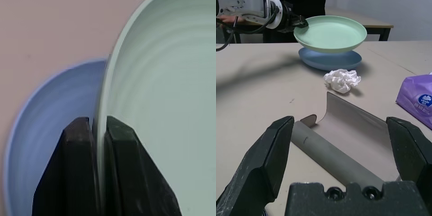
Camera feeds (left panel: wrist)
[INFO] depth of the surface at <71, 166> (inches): 4
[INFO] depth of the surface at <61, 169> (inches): 4
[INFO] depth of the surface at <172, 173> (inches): 6
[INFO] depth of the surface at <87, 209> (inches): 3
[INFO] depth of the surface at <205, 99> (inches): 7
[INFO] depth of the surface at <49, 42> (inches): 11
